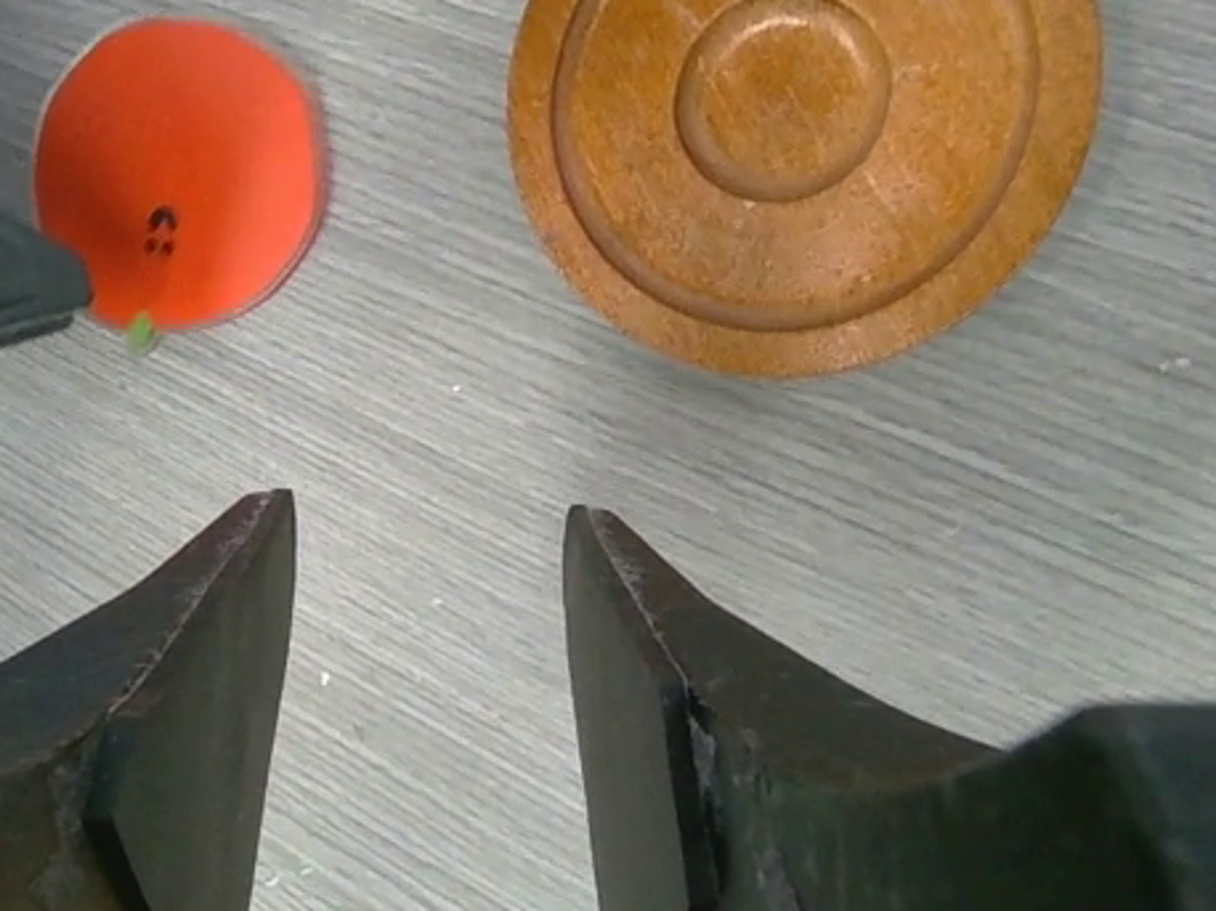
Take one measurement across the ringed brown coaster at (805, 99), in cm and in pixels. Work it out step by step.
Physical size ≈ 10.8 cm
Opposite edges: (511, 87), (1097, 87)
Size in pixels = 1097 − 511 = 586 px
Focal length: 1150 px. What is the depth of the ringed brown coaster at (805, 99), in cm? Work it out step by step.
Depth = focal length × physical size / size in pixels = 1150 × 10.8 / 586 = 21.2 cm
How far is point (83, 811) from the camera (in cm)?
6.4
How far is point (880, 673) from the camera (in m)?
0.228
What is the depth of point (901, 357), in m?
0.223
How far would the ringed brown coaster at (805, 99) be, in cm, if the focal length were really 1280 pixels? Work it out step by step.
Depth = focal length × physical size / size in pixels = 1280 × 10.8 / 586 = 23.6 cm
